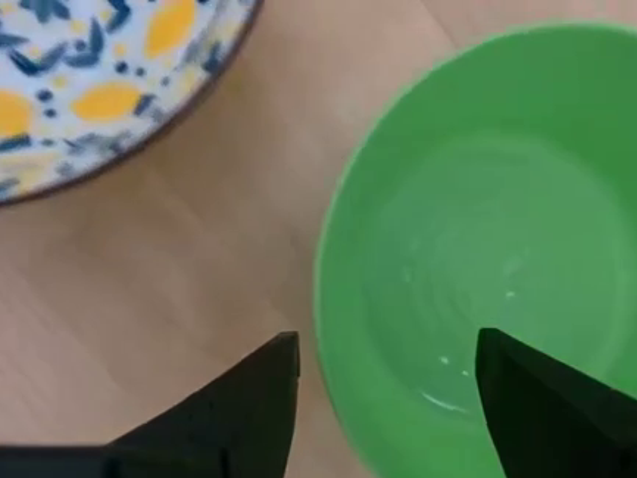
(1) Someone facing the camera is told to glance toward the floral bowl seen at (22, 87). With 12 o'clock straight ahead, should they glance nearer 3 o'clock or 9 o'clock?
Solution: 3 o'clock
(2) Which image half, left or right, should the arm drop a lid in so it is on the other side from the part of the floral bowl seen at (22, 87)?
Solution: right
